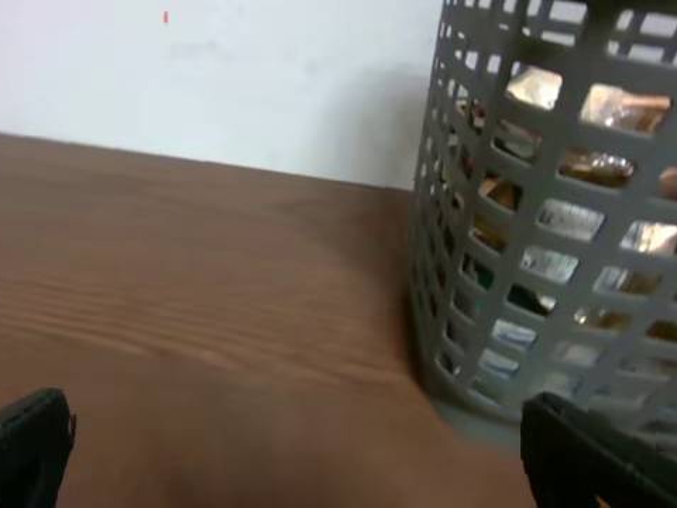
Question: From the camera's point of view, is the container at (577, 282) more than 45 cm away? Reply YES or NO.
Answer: NO

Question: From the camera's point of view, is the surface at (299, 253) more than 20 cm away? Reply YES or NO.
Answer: YES

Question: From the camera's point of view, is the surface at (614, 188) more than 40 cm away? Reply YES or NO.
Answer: NO

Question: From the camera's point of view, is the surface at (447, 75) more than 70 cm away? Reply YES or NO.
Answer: NO

